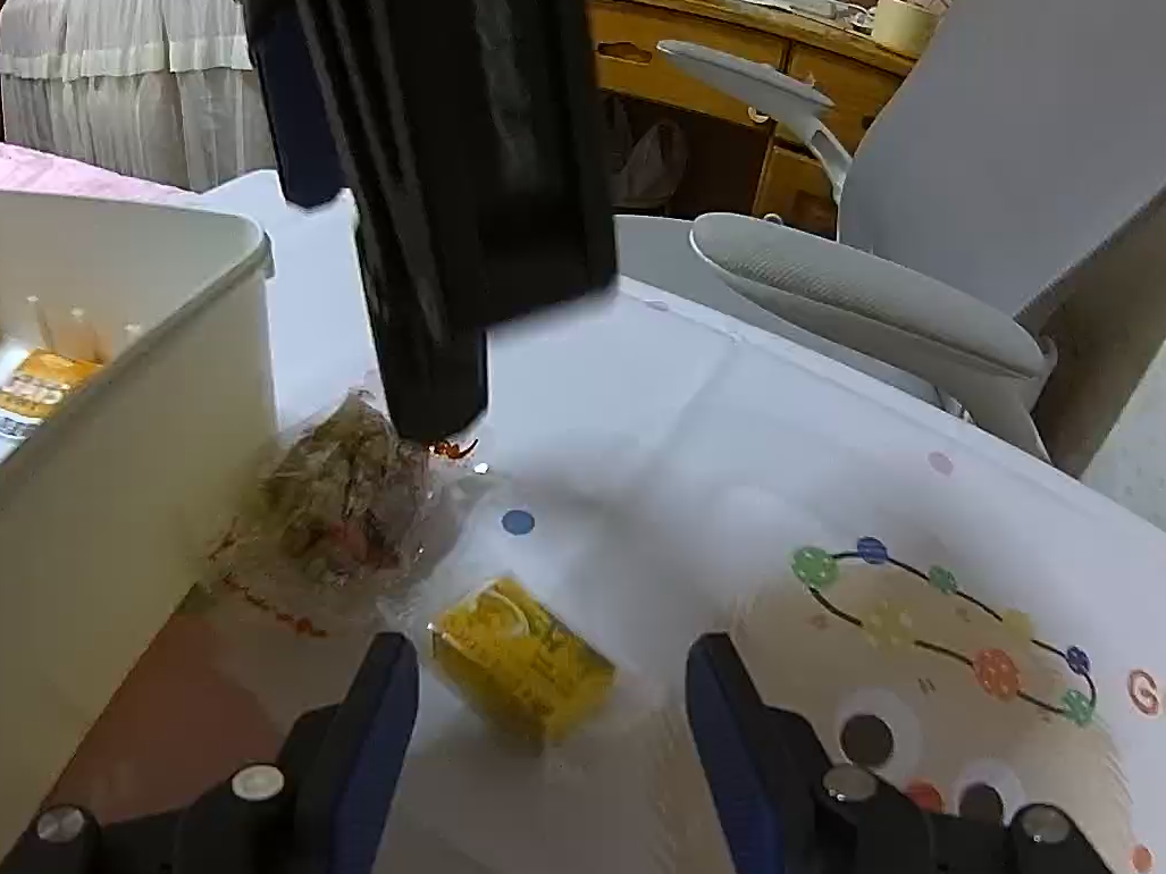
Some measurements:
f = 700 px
Could you work out the distance between the wooden desk at (730, 27) and the grey office chair at (1058, 118)? Round it.
Answer: 0.57 m.
quick check: the yellow packet at (521, 664) or the cartoon-print bench at (946, 480) closer to cam?
Answer: The yellow packet.
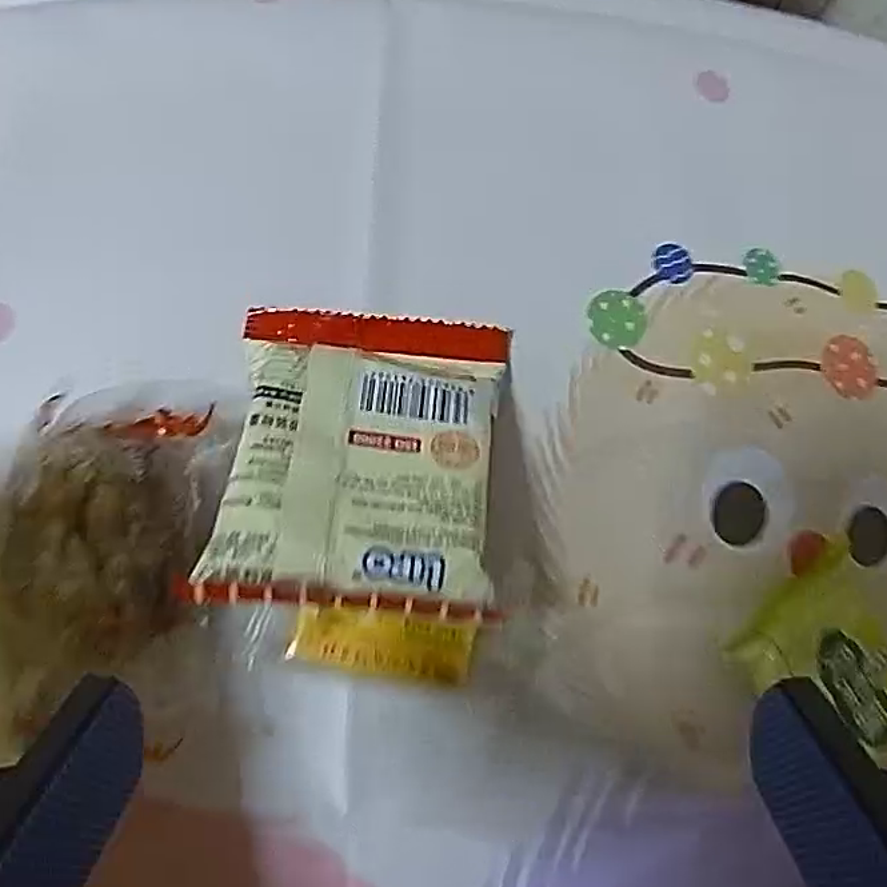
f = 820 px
Could you work out the distance between the table at (388, 162) and the wrapper at (363, 470)? Round it.
Answer: 0.10 m.
quick check: the small packet at (388, 643) or the table at (388, 162) closer to cam?
Answer: The small packet.
